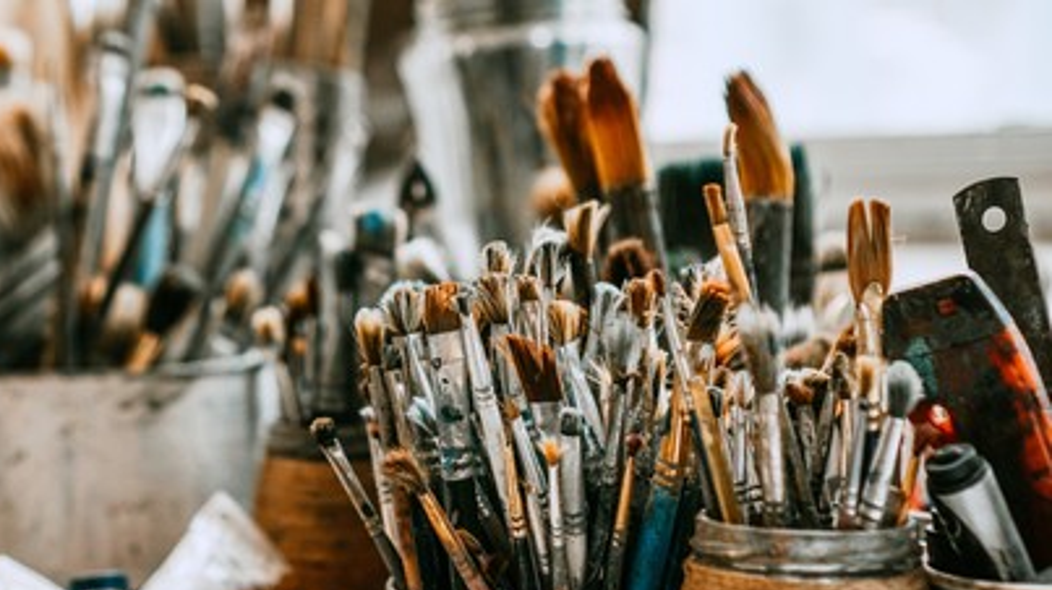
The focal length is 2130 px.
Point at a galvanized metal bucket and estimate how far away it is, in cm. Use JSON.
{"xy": [69, 463], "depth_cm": 97.9}
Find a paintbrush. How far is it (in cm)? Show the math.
Pixel: (95, 191)
Opposite edges: (63, 369), (121, 35)
Apparent size = √((121 - 63)² + (369 - 35)²) = 339 px
Physical size ≈ 16.2 cm
Distance from the camera = focal length · physical size / apparent size = 2130 · 16.2 / 339 = 101.8 cm
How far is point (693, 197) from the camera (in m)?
0.86
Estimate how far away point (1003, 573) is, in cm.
67.0
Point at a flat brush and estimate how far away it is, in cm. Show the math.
Pixel: (766, 189)
Opposite edges: (745, 71), (781, 311)
Apparent size = √((781 - 745)² + (311 - 71)²) = 243 px
Physical size ≈ 8.5 cm
Distance from the camera = focal length · physical size / apparent size = 2130 · 8.5 / 243 = 74.5 cm
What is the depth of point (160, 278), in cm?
102.7
